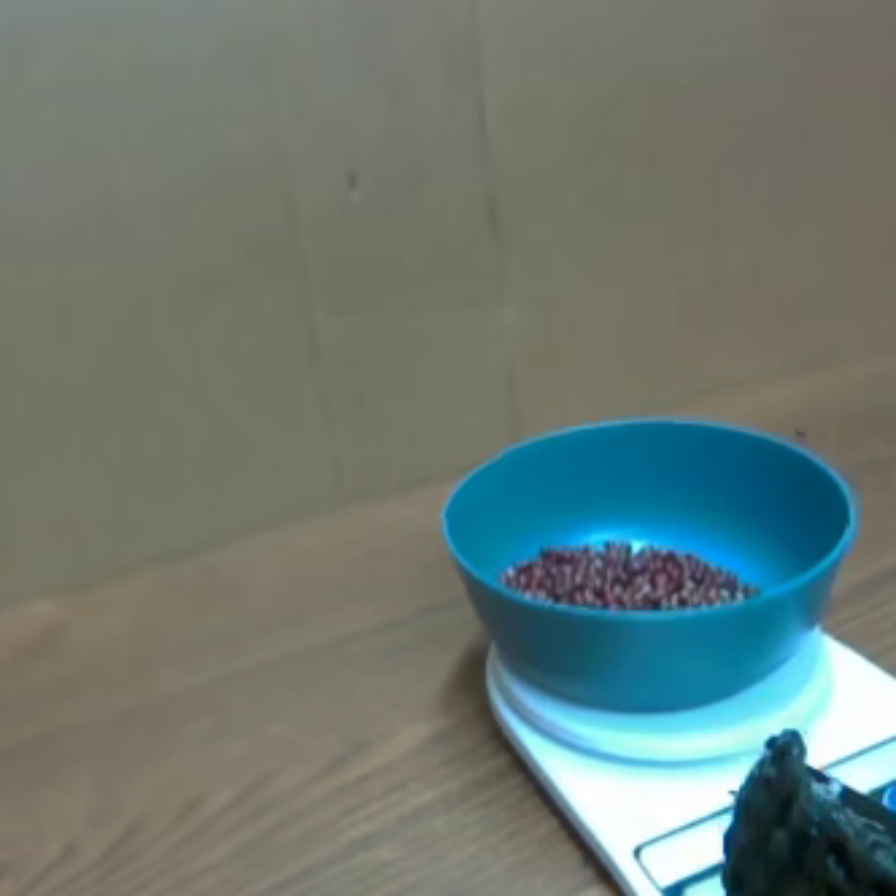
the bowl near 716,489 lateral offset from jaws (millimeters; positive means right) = +187
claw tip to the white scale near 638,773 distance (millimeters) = 287
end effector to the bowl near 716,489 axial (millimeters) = 313
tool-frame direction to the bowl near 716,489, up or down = down
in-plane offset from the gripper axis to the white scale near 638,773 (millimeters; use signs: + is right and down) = [+120, +180]
